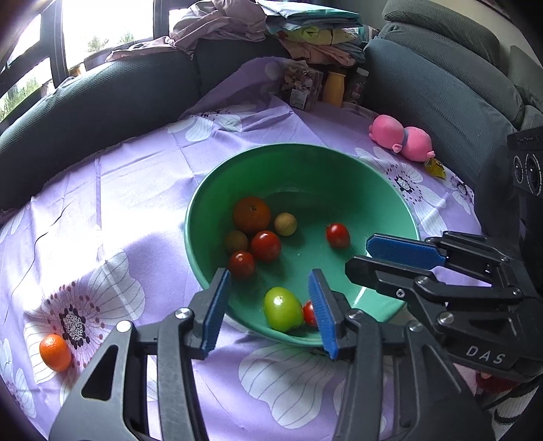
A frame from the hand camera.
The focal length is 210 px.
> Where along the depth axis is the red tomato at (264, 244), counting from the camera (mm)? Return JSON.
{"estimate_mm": 201}
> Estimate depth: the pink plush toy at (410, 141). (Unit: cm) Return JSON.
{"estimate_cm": 39.9}
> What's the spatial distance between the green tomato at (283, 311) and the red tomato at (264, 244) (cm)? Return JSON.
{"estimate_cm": 6.9}
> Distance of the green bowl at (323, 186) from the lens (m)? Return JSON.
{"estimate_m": 0.249}
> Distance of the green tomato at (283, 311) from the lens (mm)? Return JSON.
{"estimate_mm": 157}
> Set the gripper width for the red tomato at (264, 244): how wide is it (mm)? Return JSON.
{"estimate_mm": 30}
